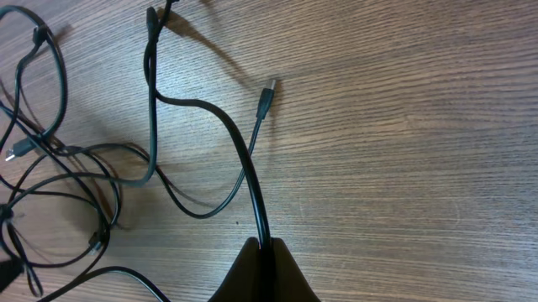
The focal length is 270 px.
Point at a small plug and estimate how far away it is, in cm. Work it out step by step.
Location: (267, 92)
Endpoints: (260, 118), (272, 79)
Apparent span = sqrt((272 - 260)^2 + (118 - 79)^2) = 41 px
Real span: about 2.8 cm
Distance = focal length * real span / apparent span = 270 * 2.8 / 41 = 18.4 cm
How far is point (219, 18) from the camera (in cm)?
19.2
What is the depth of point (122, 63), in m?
0.229
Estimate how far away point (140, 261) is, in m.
0.286
